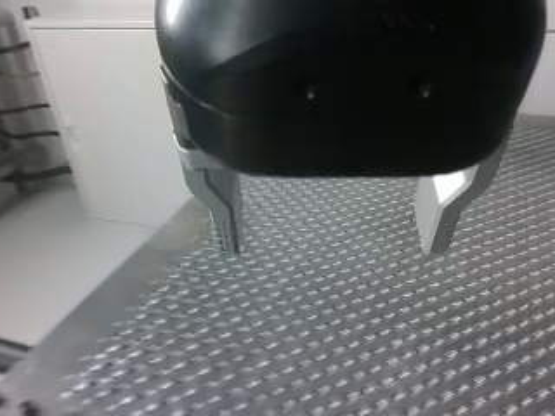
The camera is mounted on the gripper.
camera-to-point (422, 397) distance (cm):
34.9
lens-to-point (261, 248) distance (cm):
52.4
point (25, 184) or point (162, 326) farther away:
point (25, 184)
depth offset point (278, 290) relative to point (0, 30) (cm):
-176.5
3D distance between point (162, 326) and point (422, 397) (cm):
21.2
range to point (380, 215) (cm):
56.3
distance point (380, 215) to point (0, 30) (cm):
221.0
